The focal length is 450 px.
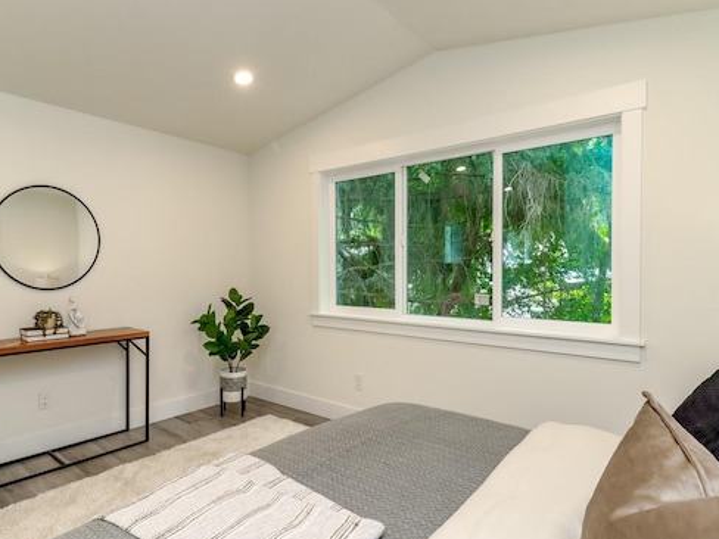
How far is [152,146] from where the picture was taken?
3490 mm

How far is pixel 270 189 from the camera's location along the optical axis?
13.3 feet

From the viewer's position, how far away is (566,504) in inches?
42.6

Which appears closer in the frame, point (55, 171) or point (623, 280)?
point (623, 280)

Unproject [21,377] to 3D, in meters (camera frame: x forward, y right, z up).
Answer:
(2.75, -2.22, -0.71)

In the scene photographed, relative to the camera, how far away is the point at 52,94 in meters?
2.79

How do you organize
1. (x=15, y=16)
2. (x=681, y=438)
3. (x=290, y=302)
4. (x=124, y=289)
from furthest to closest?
(x=290, y=302) → (x=124, y=289) → (x=15, y=16) → (x=681, y=438)

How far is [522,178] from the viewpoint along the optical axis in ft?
9.31

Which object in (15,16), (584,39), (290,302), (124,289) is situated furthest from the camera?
(290,302)

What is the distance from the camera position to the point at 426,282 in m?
3.26

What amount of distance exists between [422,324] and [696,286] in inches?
58.4

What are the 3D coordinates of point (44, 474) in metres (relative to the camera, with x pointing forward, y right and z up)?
(2.52, -1.90, -1.24)

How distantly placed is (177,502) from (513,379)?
2.16 meters

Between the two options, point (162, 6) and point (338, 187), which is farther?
point (338, 187)

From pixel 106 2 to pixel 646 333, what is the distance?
123 inches

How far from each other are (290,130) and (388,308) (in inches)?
68.5

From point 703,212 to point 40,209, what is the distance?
12.4 ft

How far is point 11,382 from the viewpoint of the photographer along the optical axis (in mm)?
2694

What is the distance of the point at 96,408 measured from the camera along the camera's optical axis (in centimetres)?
312

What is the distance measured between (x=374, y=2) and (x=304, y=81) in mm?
828

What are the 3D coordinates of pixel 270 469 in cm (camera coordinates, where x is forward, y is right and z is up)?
(130, -27, -60)

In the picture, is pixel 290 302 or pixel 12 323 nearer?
pixel 12 323

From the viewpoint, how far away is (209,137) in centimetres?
374
